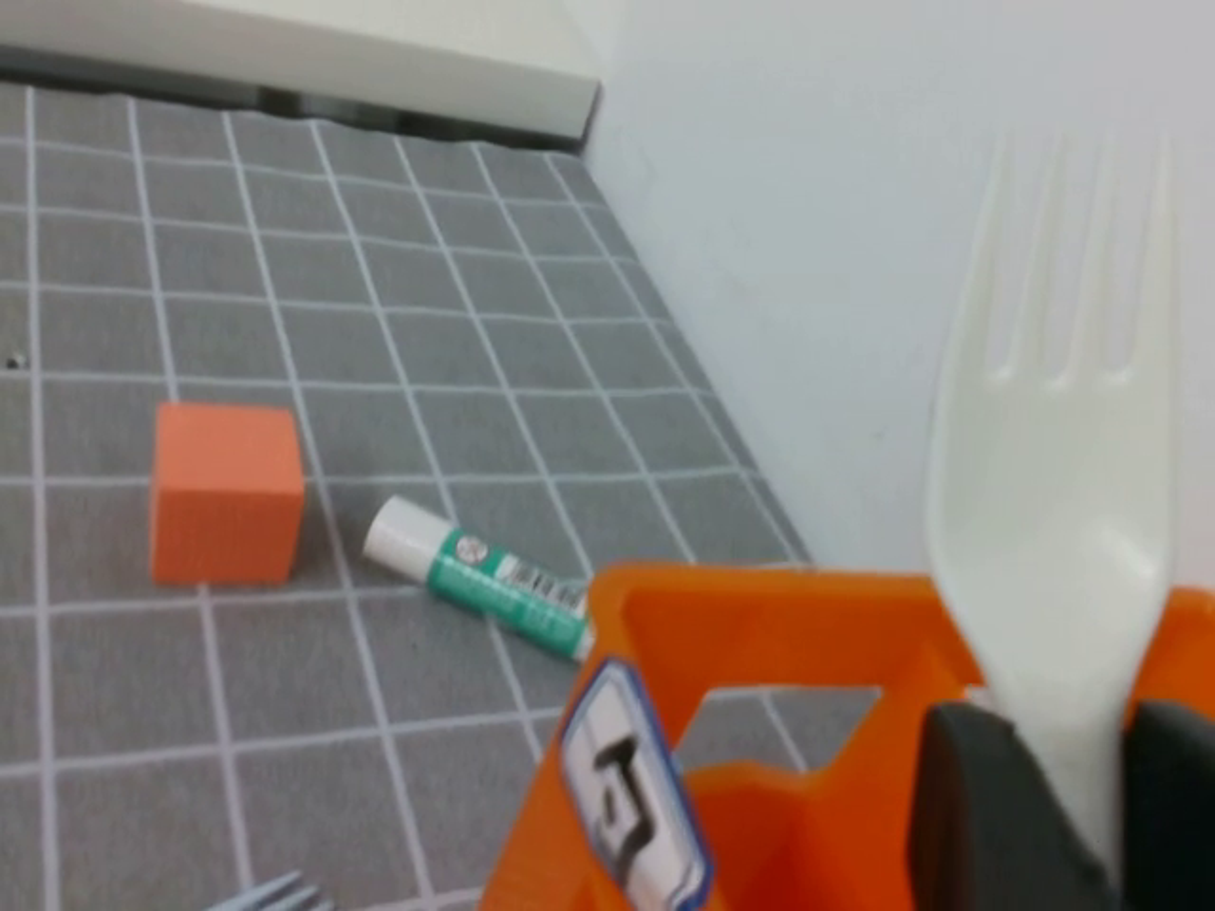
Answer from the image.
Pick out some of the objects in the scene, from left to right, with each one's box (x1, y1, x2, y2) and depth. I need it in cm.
orange cube: [150, 404, 304, 585], 31.2 cm
green glue stick: [363, 497, 594, 662], 35.0 cm
orange plastic container: [480, 566, 1215, 911], 26.5 cm

